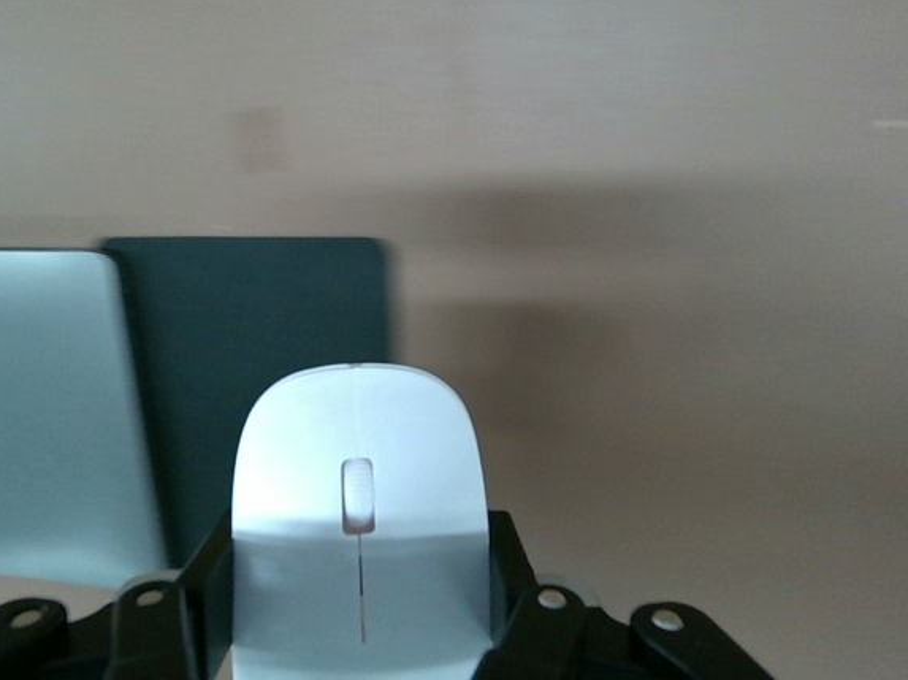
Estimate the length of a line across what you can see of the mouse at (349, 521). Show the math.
Physical span ≈ 5.7 cm
Edges: (232, 521), (487, 521)
Apparent span = 487 - 232 = 255 px
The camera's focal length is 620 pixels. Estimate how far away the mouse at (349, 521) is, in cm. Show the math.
Depth = focal length × physical span / apparent span = 620 × 5.7 / 255 = 13.9 cm
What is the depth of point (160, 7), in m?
0.28
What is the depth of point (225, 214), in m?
0.30
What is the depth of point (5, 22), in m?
0.30
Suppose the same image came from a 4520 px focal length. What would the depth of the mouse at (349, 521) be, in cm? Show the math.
Depth = focal length × physical span / apparent span = 4520 × 5.7 / 255 = 101.0 cm
